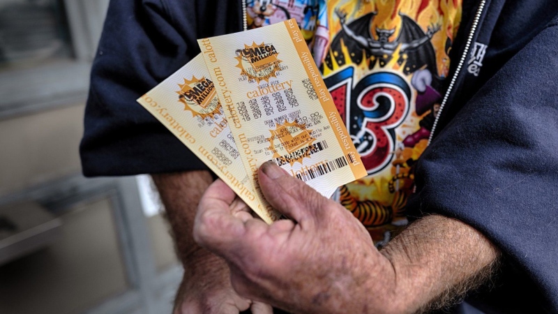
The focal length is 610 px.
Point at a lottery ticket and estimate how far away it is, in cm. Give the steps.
Position in the image: (280, 106)
Edge pixels: (230, 35), (336, 187)
Apparent size = sqrt((336 - 230)**2 + (187 - 35)**2) = 185 px
Actual size ~ 15.5 cm
Distance = focal length * actual size / apparent size = 610 * 15.5 / 185 = 51.1 cm
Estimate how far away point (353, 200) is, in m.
0.62
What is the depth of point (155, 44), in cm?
61.7
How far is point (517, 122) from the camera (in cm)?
49.8
